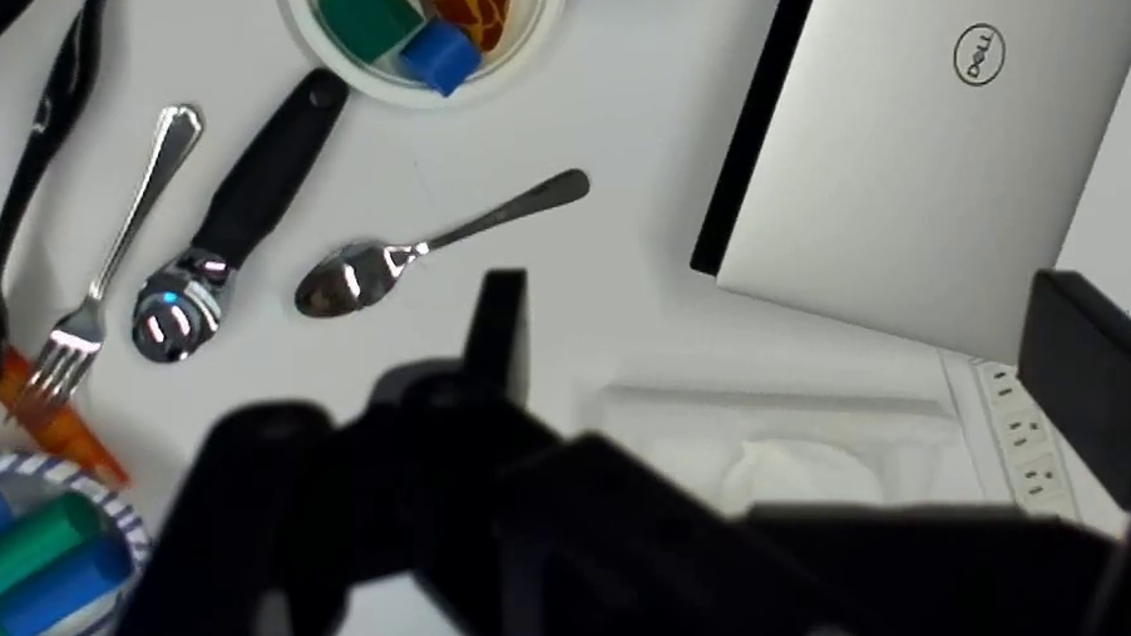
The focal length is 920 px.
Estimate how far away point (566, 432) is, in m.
0.579
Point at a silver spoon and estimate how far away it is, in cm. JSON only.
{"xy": [351, 280], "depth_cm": 52.4}
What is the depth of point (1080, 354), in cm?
14.3
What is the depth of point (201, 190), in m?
0.504
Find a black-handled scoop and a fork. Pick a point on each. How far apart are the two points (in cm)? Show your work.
Black-handled scoop: pixel (184, 295), depth: about 49.3 cm
Fork: pixel (73, 345), depth: about 50.1 cm
Difference across the image: about 7.0 cm
Depth difference = 50.1 - 49.3 = 0.8 cm
Distance = sqrt(difference across the image^2 + depth difference^2) = sqrt(7.0^2 + 0.8^2) = 7.0 cm
